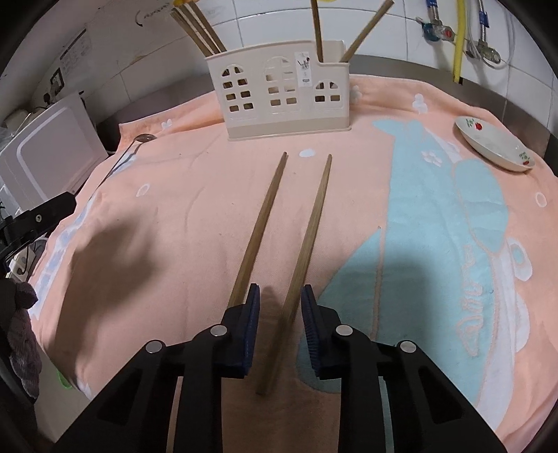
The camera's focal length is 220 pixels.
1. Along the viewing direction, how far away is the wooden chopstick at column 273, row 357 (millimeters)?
111 millimeters
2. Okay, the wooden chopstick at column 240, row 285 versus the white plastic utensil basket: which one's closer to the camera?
the wooden chopstick
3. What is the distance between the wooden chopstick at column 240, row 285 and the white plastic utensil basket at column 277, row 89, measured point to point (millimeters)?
250 millimeters
